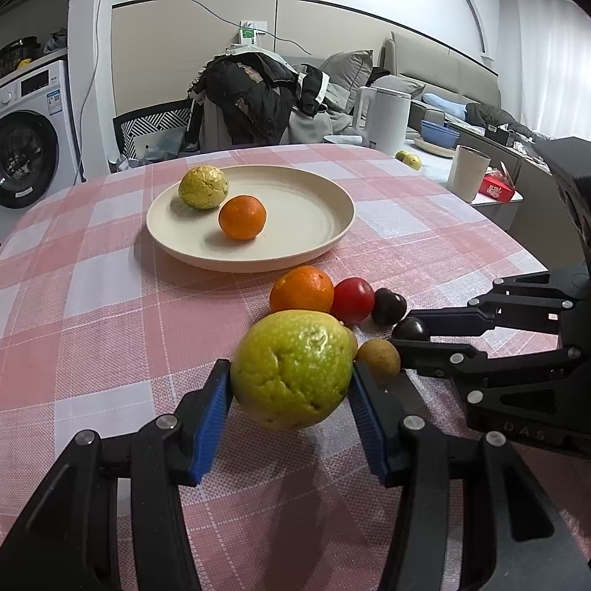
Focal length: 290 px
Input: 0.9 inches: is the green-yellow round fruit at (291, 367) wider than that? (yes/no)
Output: Yes
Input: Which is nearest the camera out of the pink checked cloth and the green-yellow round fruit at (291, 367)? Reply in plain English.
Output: The green-yellow round fruit, it seems.
